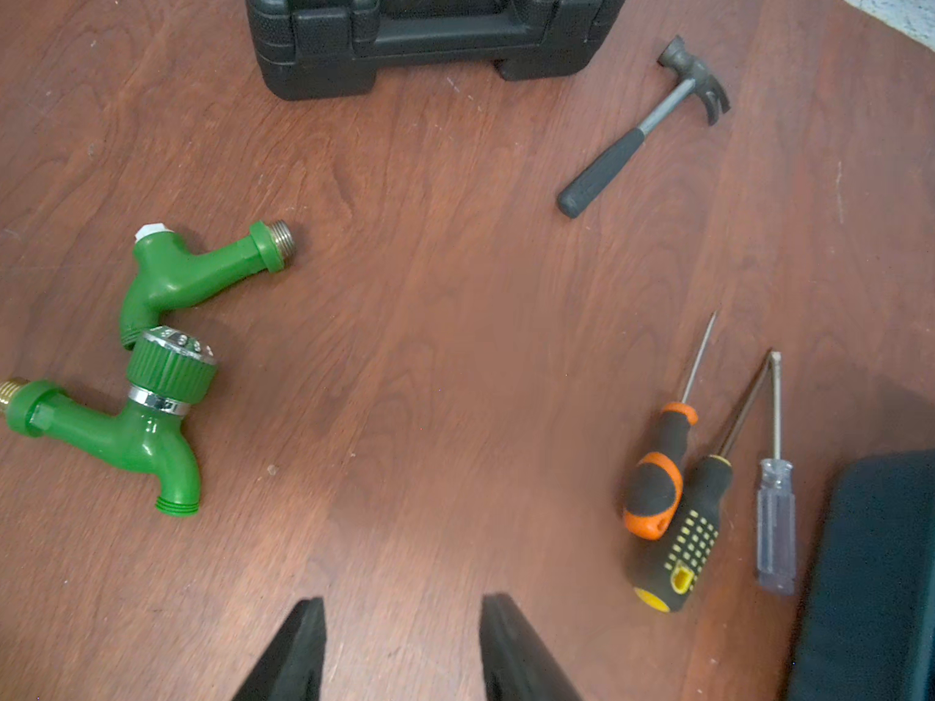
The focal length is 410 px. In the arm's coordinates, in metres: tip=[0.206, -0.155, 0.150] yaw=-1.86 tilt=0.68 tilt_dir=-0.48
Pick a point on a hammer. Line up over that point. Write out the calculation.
Hammer: pixel (698, 82)
Where the gripper would land: (371, 515)
Offset right in the picture: about 0.244 m
Offset up in the picture: about 0.294 m
Picture right, in the arm's axes = (cos(yaw), sin(yaw)) = (cos(-1.86), sin(-1.86)) = (-0.285, -0.958)
Picture up, in the arm's axes = (-sin(yaw), cos(yaw)) = (0.958, -0.285)
Move = offset right * picture right + offset up * picture up = 0.244 * (-0.285, -0.958) + 0.294 * (0.958, -0.285) = (0.212, -0.318) m
New position = tip + move = (0.206, -0.155) + (0.212, -0.318) = (0.418, -0.473) m
Distance to move = sqrt(0.212^2 + (-0.318)^2) = 0.382 m
Lined up before moving (within 0.02 m)? 0.382 >= 0.02, so no
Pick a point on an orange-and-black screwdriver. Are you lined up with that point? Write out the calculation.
Orange-and-black screwdriver: pixel (657, 482)
Where the gripper would land: (371, 515)
Offset right in the picture: about 0.164 m
Offset up in the picture: about 0.017 m
Picture right, in the arm's axes = (cos(yaw), sin(yaw)) = (cos(-1.86), sin(-1.86)) = (-0.285, -0.958)
Picture up, in the arm's axes = (-sin(yaw), cos(yaw)) = (0.958, -0.285)
Move = offset right * picture right + offset up * picture up = 0.164 * (-0.285, -0.958) + 0.017 * (0.958, -0.285) = (-0.030, -0.162) m
New position = tip + move = (0.206, -0.155) + (-0.030, -0.162) = (0.176, -0.317) m
Distance to move = sqrt((-0.030)^2 + (-0.162)^2) = 0.165 m
Lined up (within 0.02 m)? 0.165 >= 0.02, so no
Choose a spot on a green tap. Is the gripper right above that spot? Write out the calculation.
Green tap: pixel (181, 278)
Where the gripper would land: (371, 515)
Offset right in the picture: about -0.108 m
Offset up in the picture: about 0.122 m
Picture right, in the arm's axes = (cos(yaw), sin(yaw)) = (cos(-1.86), sin(-1.86)) = (-0.285, -0.958)
Picture up, in the arm's axes = (-sin(yaw), cos(yaw)) = (0.958, -0.285)
Move = offset right * picture right + offset up * picture up = -0.108 * (-0.285, -0.958) + 0.122 * (0.958, -0.285) = (0.148, 0.069) m
New position = tip + move = (0.206, -0.155) + (0.148, 0.069) = (0.354, -0.086) m
Distance to move = sqrt(0.148^2 + 0.069^2) = 0.163 m
Lined up (within 0.02 m)? 0.163 >= 0.02, so no
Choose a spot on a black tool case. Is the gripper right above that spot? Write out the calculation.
Black tool case: pixel (323, 44)
Where the gripper would land: (371, 515)
Offset right in the picture: about -0.034 m
Offset up in the picture: about 0.253 m
Picture right, in the arm's axes = (cos(yaw), sin(yaw)) = (cos(-1.86), sin(-1.86)) = (-0.285, -0.958)
Picture up, in the arm's axes = (-sin(yaw), cos(yaw)) = (0.958, -0.285)
Move = offset right * picture right + offset up * picture up = -0.034 * (-0.285, -0.958) + 0.253 * (0.958, -0.285) = (0.252, -0.040) m
New position = tip + move = (0.206, -0.155) + (0.252, -0.040) = (0.458, -0.195) m
Distance to move = sqrt(0.252^2 + (-0.040)^2) = 0.255 m
Lined up (within 0.02 m)? 0.255 >= 0.02, so no
